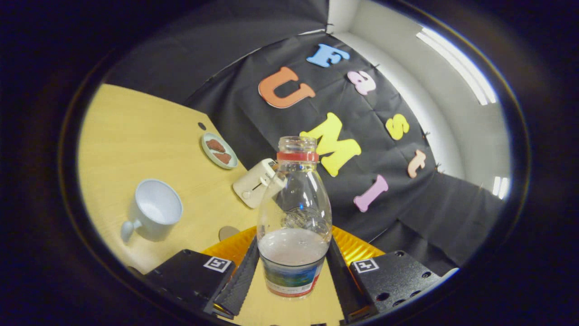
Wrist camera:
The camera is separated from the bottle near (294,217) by 9.5 centimeters.
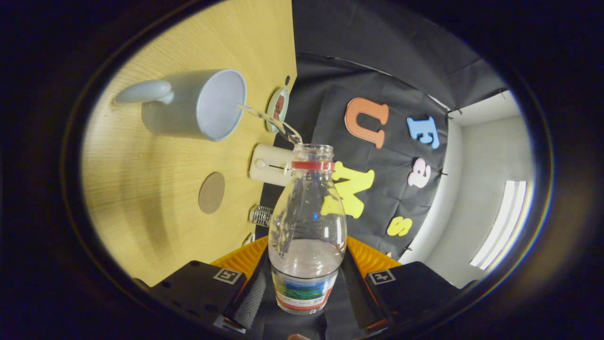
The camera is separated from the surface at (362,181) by 89.9 centimeters.
